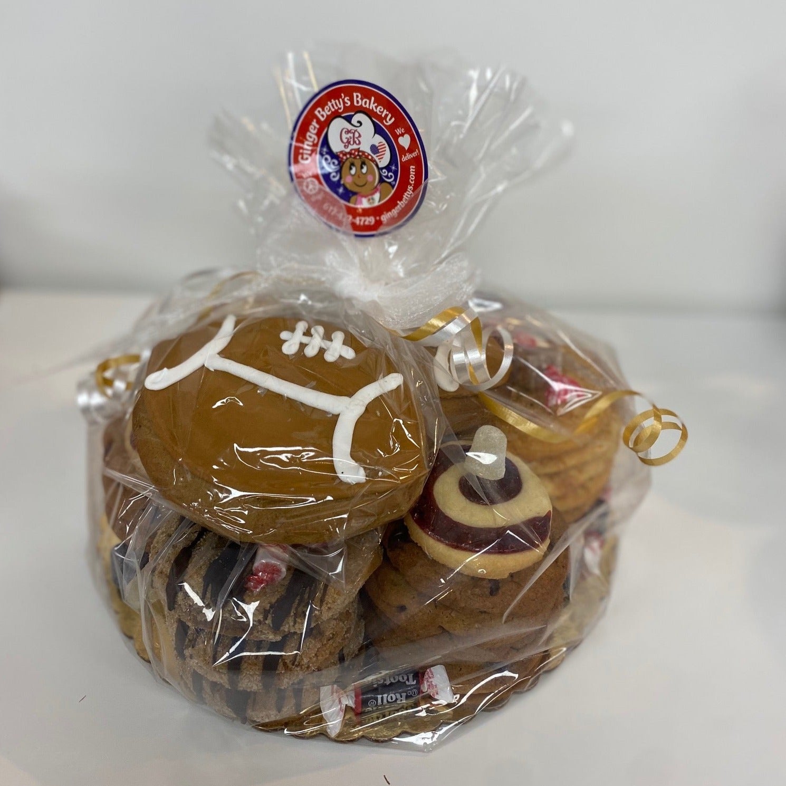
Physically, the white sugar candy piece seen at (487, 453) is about 2 cm in length.
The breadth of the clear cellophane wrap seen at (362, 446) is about 24 cm.
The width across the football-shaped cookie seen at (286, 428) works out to 13 cm.
